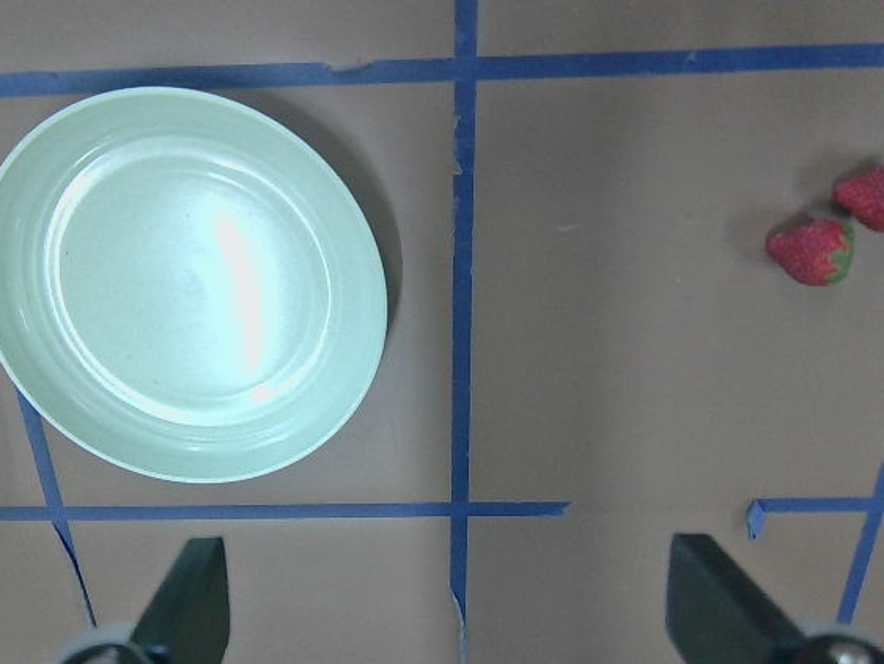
Q1. Looking down the gripper's axis, how far ahead of the tips is the strawberry near (812,250)? Roughly is fine.
A1. 193 mm.

Q2. The strawberry near (812,250): left or right of the hand?
A2. Right.

